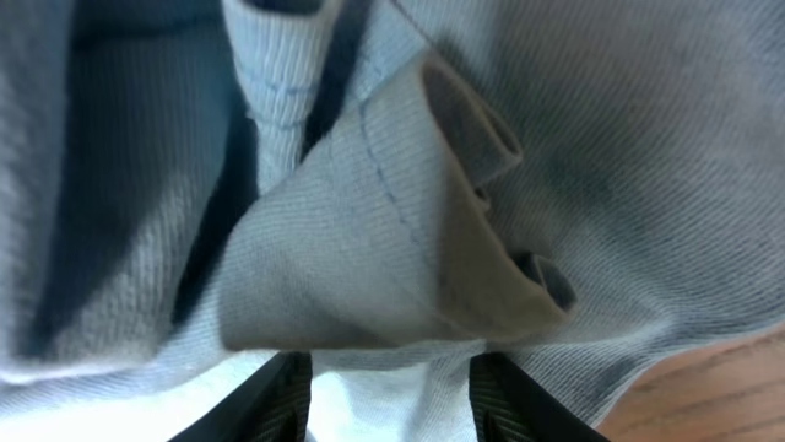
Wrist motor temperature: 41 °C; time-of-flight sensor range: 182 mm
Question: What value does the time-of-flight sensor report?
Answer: 182 mm

Question: What is the full left/right, up/down, forward/back move of the jaws toward the spot at (368,233)? (in centimeters) Use a full sentence.
Answer: Along the gripper's own axes, the spot at (368,233) is offset from the fingertips by 0.3 cm to the left, 4.4 cm up and 1.7 cm back.

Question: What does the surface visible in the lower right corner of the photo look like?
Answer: It is a brown surface that resembles wood.

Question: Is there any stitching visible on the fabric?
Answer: Yes, lines of stitching are visible on the fabric.

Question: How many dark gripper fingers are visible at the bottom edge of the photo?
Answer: Two dark gripper fingers are visible.

